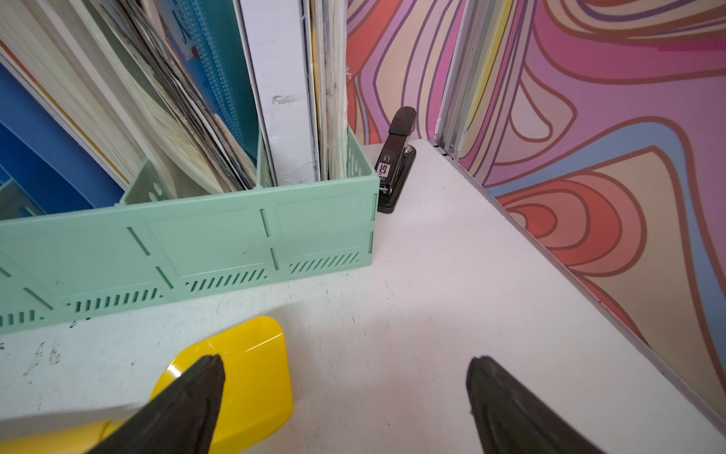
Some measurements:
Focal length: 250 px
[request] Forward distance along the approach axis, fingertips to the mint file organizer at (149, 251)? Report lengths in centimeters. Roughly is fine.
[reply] 9 centimetres
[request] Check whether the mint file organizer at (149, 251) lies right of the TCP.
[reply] no
